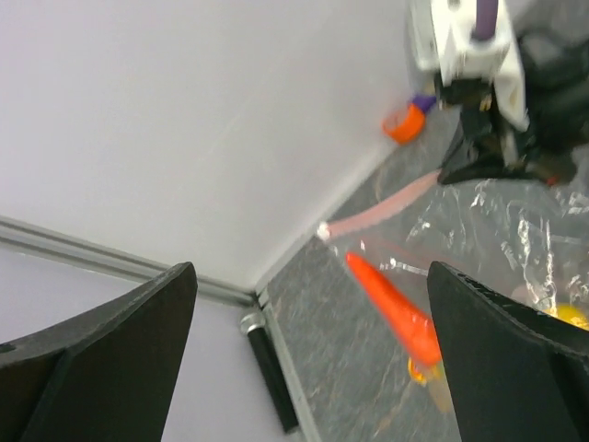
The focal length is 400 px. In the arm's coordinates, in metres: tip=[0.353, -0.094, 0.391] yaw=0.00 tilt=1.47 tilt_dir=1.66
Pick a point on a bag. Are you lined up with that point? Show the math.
Bag: at (511, 230)
Going straight down, the gripper lands at: (573, 389)
Gap right in the image ≈ -0.010 m
Gap up in the image ≈ 0.180 m
Image right, in the arm's axes = (cos(yaw), sin(yaw)) = (cos(0.00), sin(0.00)) = (1.000, 0.000)
Image up, in the arm's axes = (-sin(yaw), cos(yaw)) = (0.000, 1.000)
Move = gap right × image right + gap up × image up = -0.010 × (1.000, 0.000) + 0.180 × (0.000, 1.000) = (-0.010, 0.180) m
Goal = tip + move = (0.353, -0.094) + (-0.010, 0.180) = (0.343, 0.086) m
Distance to move = √((-0.010)² + 0.180²) = 0.180 m
Lined up (within 0.02 m)? 0.180 ≥ 0.02, so no
